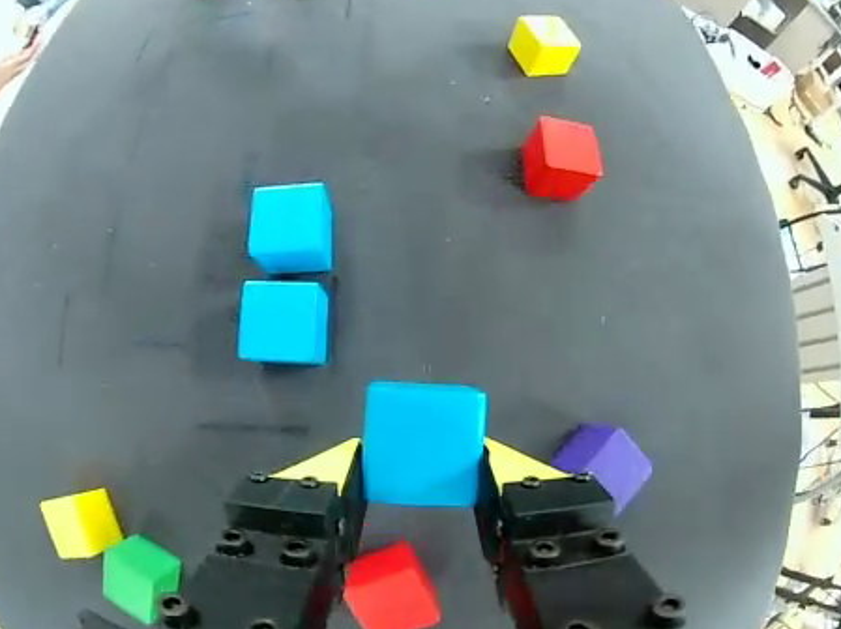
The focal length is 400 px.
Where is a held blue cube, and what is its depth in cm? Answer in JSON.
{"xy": [424, 438], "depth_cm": 9.4}
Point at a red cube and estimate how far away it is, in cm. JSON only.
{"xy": [392, 592], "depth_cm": 12.0}
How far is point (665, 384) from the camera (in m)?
0.179
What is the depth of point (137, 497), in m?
0.141
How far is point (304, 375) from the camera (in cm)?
16.5
